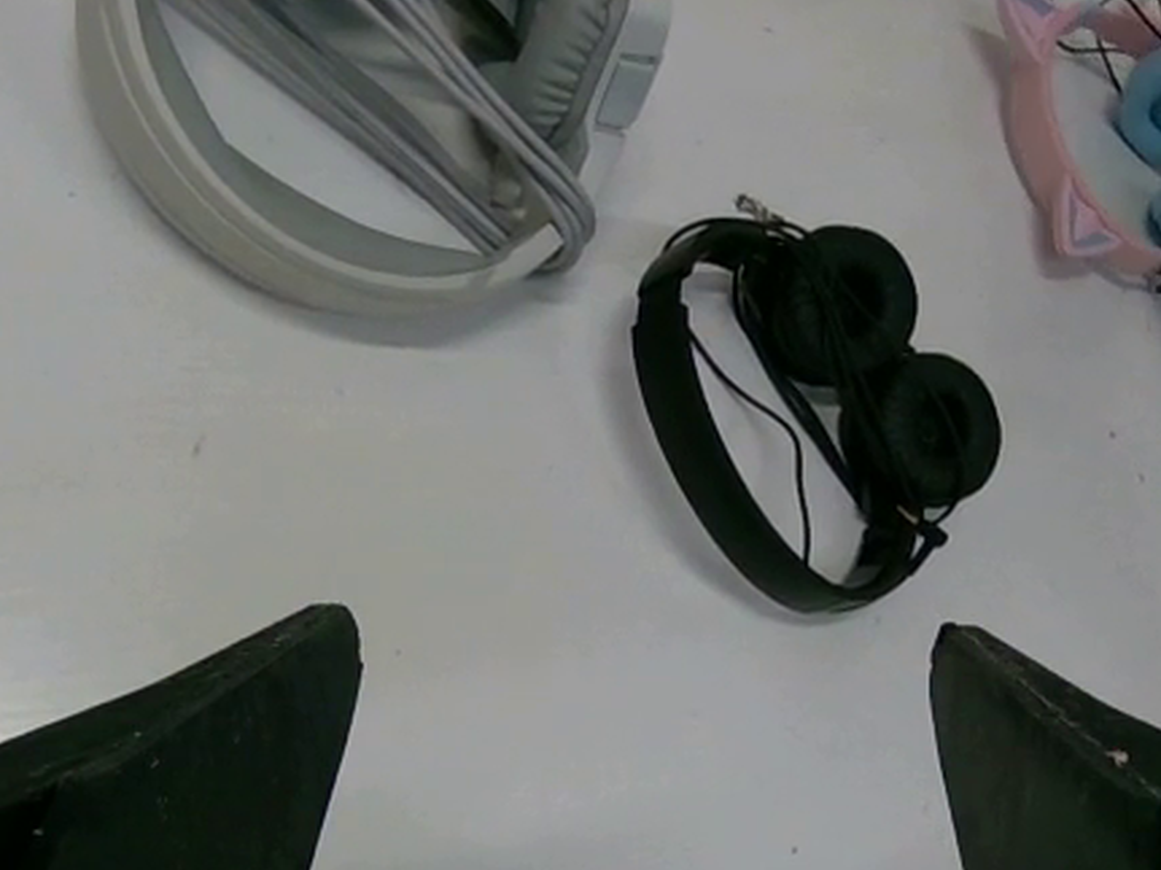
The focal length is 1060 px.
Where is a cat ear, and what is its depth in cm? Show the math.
Location: (1078, 227)
Endpoints: (1055, 203), (1098, 255)
Apparent size = sqrt((1098 - 1055)^2 + (255 - 203)^2) = 67 px
Real size ≈ 3.9 cm
Distance from the camera = focal length * real size / apparent size = 1060 * 3.9 / 67 = 61.7 cm
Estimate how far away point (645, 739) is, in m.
0.376
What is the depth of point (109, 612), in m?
0.295
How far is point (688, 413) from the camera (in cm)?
36.8
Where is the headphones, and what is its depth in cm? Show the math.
Location: (822, 294)
Endpoints: (697, 225), (917, 570)
Apparent size = sqrt((917 - 697)^2 + (570 - 225)^2) = 409 px
Real size ≈ 16.6 cm
Distance from the camera = focal length * real size / apparent size = 1060 * 16.6 / 409 = 43.0 cm
